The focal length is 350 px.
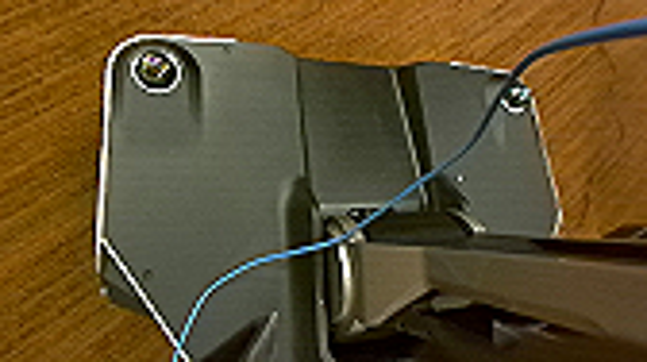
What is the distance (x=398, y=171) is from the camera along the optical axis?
51.9 cm

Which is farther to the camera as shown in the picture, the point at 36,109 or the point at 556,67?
the point at 556,67

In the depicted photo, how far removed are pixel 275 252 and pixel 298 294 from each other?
0.172 ft

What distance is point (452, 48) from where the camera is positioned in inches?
37.45

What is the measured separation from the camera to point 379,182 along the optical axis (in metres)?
0.500

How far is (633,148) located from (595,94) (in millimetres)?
222

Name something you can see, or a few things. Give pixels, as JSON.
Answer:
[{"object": "blue cable", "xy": [406, 194]}]

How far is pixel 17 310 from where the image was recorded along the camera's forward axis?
1.873 feet

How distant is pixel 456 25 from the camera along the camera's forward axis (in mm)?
967

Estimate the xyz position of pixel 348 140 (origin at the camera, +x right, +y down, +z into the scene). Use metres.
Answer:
(0.036, -0.058, 0.503)

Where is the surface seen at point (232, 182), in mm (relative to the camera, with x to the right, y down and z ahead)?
(-104, 2, 403)

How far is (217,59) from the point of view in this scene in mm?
435

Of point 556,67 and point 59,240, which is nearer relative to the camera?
point 59,240

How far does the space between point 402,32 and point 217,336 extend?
832 mm

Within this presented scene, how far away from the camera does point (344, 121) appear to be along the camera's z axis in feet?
1.678

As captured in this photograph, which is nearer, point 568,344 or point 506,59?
point 568,344

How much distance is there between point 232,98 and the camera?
0.430m

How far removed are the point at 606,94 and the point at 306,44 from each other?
39.84 inches
